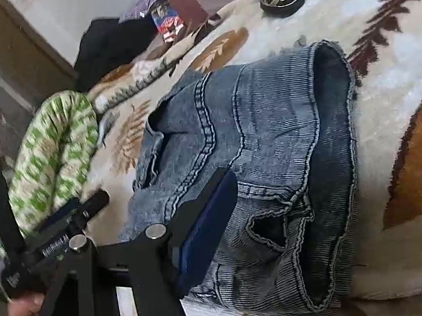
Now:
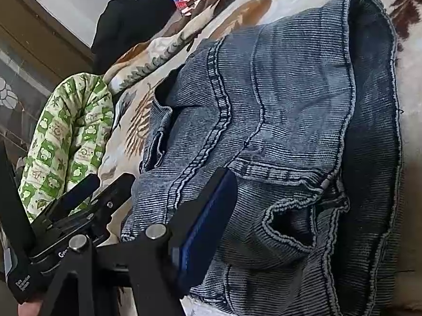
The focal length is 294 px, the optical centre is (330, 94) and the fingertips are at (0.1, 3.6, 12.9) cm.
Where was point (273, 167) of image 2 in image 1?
[252, 185]
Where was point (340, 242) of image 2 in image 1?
[306, 243]
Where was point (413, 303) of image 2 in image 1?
[368, 294]
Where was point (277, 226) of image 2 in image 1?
[258, 231]
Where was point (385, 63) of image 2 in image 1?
[343, 101]
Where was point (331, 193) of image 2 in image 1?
[299, 206]
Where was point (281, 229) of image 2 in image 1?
[261, 233]
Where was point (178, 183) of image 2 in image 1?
[174, 198]
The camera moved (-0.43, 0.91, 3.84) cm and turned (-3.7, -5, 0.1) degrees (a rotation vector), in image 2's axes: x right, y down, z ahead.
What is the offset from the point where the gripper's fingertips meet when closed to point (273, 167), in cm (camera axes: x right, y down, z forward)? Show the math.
Match in image 1: (252, 185)
Lens distortion: small
Corrected for the turn = (252, 185) rotated by (3.7, 5, -0.1) degrees = (280, 163)
Parallax in x = 280 - 273 = 7 px, too small to triangulate
Estimated depth ≈ 15.1 cm
Right of the camera ≈ -3.0 cm
Down from the camera ≈ 3.9 cm
From the fingertips = (right, down, depth) - fingertips = (-3.0, 3.9, 15.1) - (0.1, 3.6, 12.9) = (-3.1, 0.3, 2.2) cm
Between the fingers? no
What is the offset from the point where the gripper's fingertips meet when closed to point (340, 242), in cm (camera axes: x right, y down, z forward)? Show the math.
Match in image 1: (306, 243)
Lens distortion: too large to triangulate
Estimated depth ≈ 11.9 cm
Right of the camera ≈ 0.4 cm
Down from the camera ≈ 6.6 cm
From the fingertips = (right, down, depth) - fingertips = (0.4, 6.6, 11.9) - (0.1, 3.6, 12.9) = (0.3, 3.0, -1.0) cm
Between the fingers? no
